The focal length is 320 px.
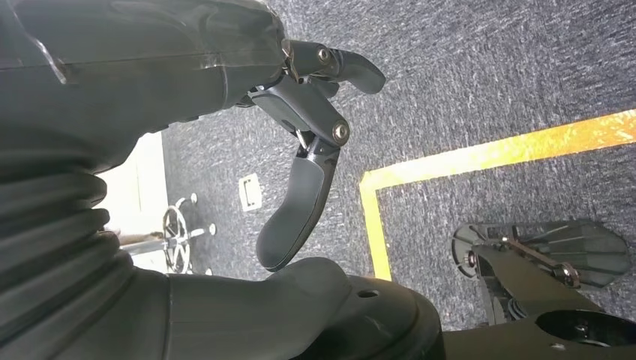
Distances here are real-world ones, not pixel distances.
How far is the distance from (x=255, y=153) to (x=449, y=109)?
1.887 feet

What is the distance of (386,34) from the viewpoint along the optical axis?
0.661 metres

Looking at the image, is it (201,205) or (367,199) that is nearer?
(367,199)

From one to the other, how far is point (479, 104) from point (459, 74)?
2.61 inches

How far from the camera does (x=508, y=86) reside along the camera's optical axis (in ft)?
1.710

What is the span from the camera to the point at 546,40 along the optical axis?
0.485 metres

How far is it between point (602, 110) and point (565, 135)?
2.04 inches

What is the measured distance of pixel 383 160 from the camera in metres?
0.683

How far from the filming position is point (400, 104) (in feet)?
2.131

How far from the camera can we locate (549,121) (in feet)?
1.595

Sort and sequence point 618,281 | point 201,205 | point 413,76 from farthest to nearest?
point 201,205
point 413,76
point 618,281

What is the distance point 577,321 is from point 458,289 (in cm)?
42.4

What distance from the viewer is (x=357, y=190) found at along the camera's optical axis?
0.731 meters

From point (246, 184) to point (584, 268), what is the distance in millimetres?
821

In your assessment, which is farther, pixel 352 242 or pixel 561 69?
pixel 352 242

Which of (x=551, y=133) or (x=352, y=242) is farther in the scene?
(x=352, y=242)

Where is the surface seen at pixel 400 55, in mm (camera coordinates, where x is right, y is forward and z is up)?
(163, 644, 244)

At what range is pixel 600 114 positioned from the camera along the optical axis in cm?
44.7

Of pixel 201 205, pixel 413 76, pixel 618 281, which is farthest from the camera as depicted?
pixel 201 205

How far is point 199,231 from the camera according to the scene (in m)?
1.210

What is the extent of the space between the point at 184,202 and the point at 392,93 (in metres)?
0.954

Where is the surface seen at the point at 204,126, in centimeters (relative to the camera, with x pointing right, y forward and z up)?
(-40.7, 115.1, 18.2)

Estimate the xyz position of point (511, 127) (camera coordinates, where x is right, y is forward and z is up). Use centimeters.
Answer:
(31.3, 52.1, 8.0)
